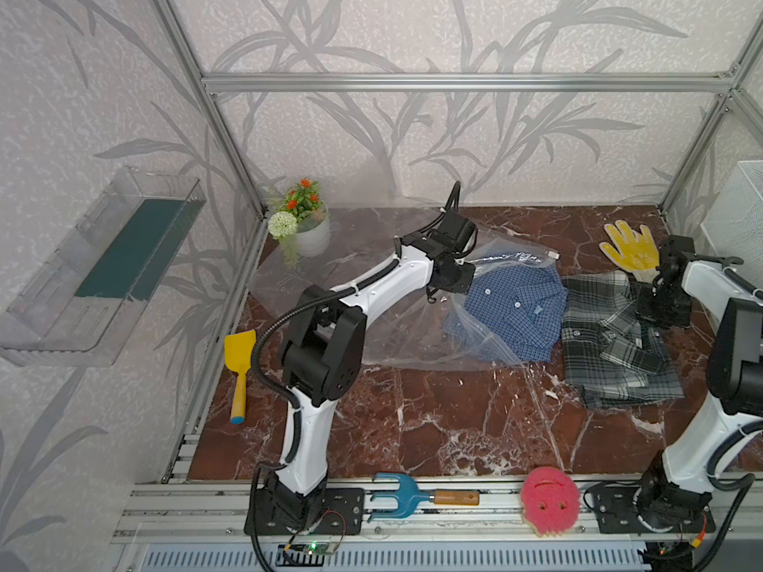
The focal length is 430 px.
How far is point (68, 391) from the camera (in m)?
0.651
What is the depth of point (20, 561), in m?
0.577
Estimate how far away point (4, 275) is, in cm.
55.3
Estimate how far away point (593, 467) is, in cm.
79.9
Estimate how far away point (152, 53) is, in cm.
83.0
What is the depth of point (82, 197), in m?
0.675
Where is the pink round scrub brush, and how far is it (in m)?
(550, 498), 0.733 m
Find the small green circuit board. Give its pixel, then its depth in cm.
(303, 546), 72.0 cm
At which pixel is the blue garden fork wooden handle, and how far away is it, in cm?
(411, 498), 74.5 cm
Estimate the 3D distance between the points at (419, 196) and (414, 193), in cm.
1.7
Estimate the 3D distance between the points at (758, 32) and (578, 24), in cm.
36.2
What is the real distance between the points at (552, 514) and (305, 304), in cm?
55.7
